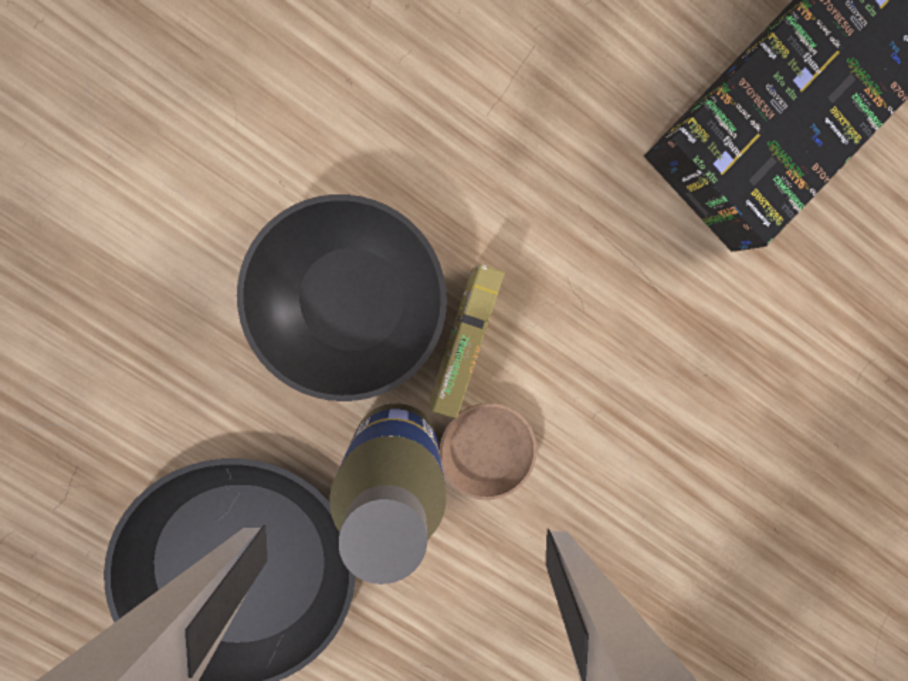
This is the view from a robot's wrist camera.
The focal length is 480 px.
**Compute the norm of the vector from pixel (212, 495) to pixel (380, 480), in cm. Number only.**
14.3

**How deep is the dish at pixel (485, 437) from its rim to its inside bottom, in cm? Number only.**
1.0

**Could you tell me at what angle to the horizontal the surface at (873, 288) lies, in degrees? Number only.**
0

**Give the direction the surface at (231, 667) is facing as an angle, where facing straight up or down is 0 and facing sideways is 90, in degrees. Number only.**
37

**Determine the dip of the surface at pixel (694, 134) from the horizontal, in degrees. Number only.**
0

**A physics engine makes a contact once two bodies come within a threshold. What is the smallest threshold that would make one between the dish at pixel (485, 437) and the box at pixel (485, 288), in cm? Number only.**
0.4

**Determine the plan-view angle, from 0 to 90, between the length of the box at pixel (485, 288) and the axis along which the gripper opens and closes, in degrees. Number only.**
73

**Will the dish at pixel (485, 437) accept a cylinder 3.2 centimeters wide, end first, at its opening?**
Yes

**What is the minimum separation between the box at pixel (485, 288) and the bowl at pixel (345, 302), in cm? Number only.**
0.8

